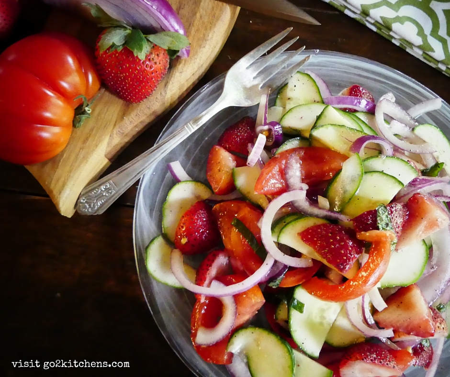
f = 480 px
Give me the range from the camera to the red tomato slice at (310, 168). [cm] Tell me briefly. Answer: 31.0 centimetres, roughly.
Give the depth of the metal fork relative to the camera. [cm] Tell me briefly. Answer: Roughly 33.5 centimetres from the viewpoint.
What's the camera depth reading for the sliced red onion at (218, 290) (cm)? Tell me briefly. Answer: About 29.8 centimetres.
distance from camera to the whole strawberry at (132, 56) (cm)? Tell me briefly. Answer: I'd estimate 31.0 centimetres.
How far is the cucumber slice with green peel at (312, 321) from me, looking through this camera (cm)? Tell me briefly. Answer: It's 30.3 centimetres away.
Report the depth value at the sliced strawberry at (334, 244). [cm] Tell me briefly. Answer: It's about 27.7 centimetres away.
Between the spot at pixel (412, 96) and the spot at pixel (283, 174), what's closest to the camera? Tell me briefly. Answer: That's the spot at pixel (283, 174).
